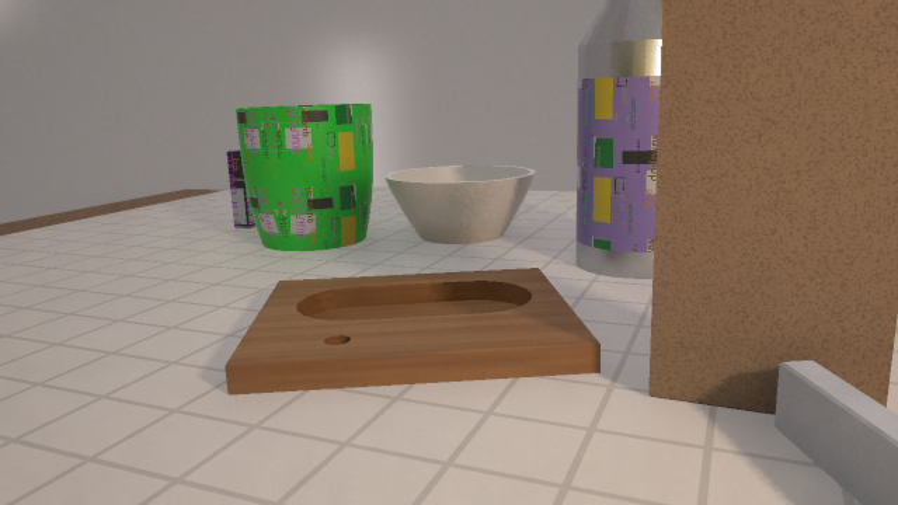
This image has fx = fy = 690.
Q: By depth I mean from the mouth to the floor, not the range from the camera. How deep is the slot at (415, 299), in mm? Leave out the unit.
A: 10
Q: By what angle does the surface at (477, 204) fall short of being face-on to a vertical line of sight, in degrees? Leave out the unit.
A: 63
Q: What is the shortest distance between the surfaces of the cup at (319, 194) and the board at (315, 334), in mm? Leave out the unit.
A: 115
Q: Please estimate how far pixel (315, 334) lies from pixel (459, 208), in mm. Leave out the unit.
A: 204
